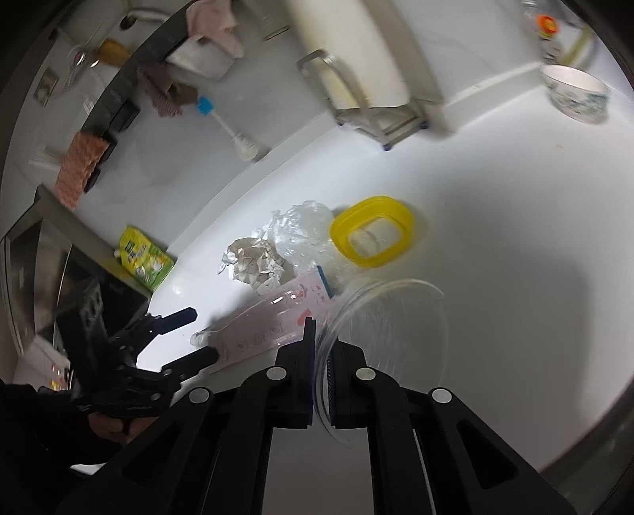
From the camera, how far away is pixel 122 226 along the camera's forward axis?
1.587 ft

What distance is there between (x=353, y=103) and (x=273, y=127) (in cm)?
21.6

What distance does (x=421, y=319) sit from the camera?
0.16 meters

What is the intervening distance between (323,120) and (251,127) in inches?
5.88

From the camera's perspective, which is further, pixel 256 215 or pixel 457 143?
pixel 256 215

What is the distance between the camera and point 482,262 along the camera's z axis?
153 millimetres

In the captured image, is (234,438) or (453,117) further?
(453,117)

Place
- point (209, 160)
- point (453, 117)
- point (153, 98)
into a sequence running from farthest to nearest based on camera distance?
point (209, 160) → point (153, 98) → point (453, 117)

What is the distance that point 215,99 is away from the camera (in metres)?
0.36

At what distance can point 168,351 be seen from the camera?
1.143ft

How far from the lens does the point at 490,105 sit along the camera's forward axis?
21.7 cm

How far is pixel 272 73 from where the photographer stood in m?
0.35

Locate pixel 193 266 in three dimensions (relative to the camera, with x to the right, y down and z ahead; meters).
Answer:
(-0.263, -0.008, 0.469)

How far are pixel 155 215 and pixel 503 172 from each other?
672mm

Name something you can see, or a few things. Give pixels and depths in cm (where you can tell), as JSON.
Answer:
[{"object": "crumpled clear plastic film", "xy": [301, 230]}, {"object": "clear glass bowl", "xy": [388, 325]}, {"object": "yellow-rimmed lid", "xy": [373, 232], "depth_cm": 23.4}, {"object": "green pouch", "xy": [145, 258], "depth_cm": 53.7}, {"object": "patterned bowl", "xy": [577, 93]}]

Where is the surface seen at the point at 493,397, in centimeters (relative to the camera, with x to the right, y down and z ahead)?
(10.5, 7.7, 10.3)

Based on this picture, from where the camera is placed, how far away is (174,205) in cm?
49.6

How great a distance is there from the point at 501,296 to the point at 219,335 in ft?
0.92
